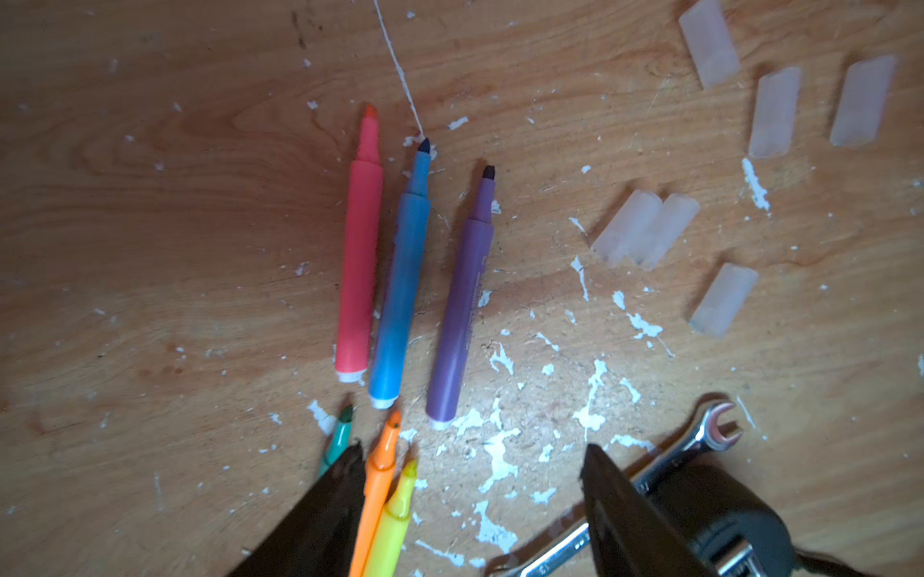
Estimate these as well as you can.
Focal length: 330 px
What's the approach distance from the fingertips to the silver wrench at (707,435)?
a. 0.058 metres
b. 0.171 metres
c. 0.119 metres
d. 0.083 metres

a

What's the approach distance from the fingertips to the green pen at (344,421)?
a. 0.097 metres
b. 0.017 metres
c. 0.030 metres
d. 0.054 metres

d

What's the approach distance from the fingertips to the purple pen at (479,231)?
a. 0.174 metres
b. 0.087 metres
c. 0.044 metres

b

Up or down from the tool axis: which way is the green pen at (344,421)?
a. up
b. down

b

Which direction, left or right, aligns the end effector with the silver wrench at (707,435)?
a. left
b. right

b

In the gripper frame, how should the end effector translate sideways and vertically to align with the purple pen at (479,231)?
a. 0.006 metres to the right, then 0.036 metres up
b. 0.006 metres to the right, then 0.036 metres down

a

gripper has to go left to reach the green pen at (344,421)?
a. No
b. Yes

b

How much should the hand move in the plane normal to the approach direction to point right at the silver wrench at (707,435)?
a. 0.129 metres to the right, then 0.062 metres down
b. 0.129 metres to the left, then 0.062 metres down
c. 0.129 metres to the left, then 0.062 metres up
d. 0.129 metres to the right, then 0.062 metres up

a

